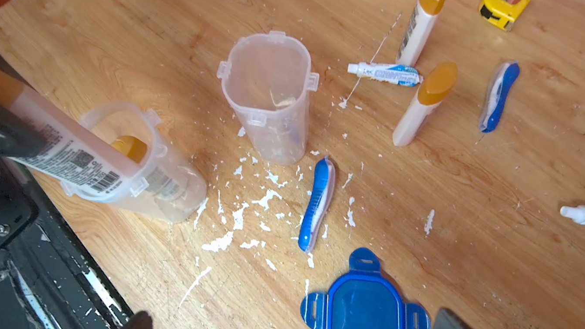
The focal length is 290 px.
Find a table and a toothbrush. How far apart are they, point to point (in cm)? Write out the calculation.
Table: pixel (518, 311), depth ≈ 30.3 cm
Toothbrush: pixel (316, 203), depth ≈ 33.9 cm
Gap in the image plane ≈ 23.0 cm
Depth gap = 33.9 - 30.3 = 3.6 cm
Distance = √(gap in the image plane² + depth gap²) = √(23.0² + 3.6²) = 23.3 cm
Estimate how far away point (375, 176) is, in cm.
36.0
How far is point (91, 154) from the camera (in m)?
0.216
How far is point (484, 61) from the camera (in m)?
0.403
